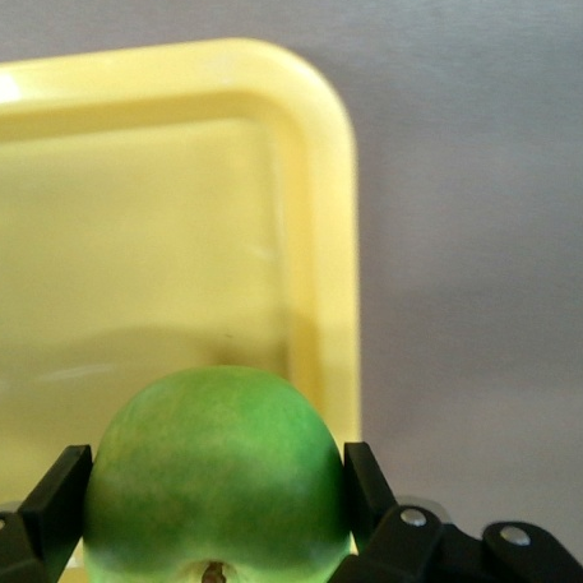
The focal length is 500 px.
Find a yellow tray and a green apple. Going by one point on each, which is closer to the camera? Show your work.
Yellow tray: at (75, 228), depth ≈ 19.3 cm
Green apple: at (217, 487), depth ≈ 12.8 cm
Compare the depths: 12.8 < 19.3
Closer: green apple
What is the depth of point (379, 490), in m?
0.122
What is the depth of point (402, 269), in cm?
20.1
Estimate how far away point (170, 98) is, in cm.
15.1
